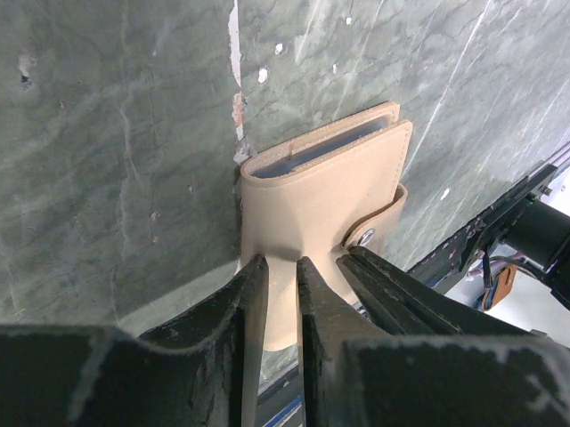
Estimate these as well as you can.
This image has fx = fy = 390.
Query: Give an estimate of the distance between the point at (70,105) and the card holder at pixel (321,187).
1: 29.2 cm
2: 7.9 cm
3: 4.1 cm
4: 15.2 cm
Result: 2
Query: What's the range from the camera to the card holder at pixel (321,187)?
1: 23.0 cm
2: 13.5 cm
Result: 2
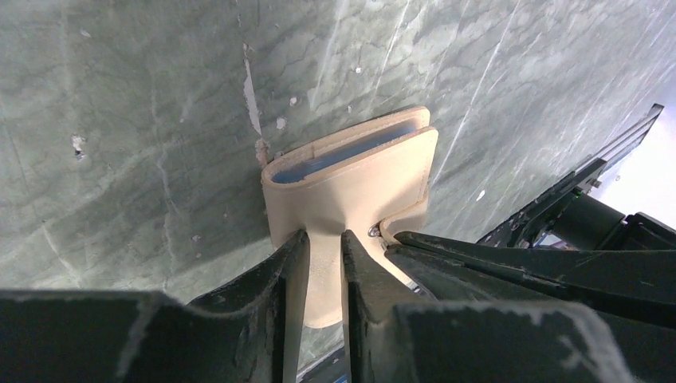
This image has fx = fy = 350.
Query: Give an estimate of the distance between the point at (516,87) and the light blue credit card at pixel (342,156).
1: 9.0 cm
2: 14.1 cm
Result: 2
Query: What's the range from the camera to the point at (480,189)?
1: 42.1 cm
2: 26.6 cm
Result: 2
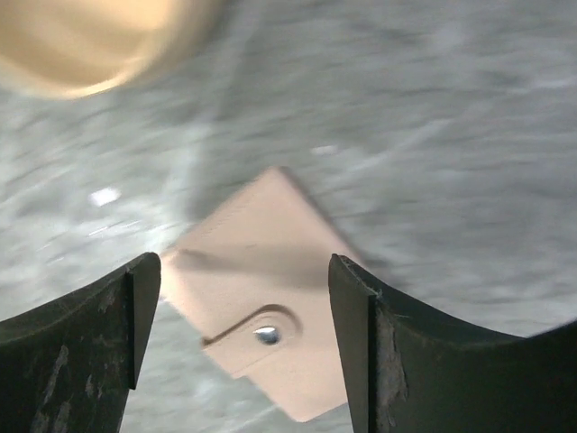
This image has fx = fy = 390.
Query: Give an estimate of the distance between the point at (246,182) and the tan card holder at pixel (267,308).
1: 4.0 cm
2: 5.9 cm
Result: 2
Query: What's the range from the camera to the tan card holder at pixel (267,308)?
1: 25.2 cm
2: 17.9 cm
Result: 2
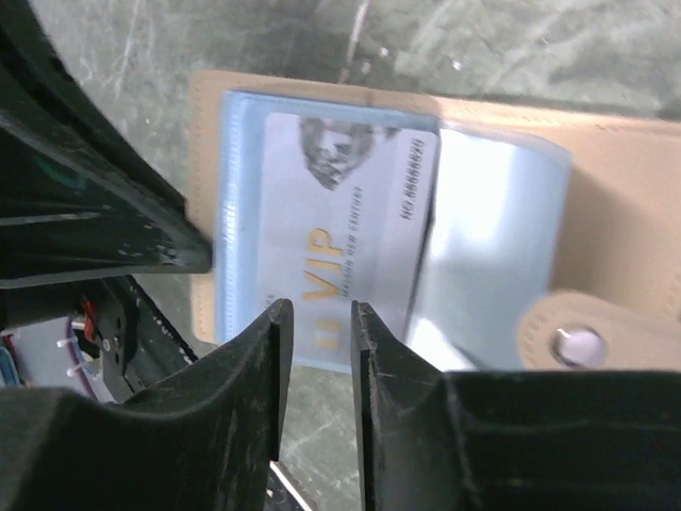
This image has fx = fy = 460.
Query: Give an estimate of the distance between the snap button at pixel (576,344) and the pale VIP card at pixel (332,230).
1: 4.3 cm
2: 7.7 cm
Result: 2
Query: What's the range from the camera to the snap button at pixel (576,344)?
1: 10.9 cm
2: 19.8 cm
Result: 1
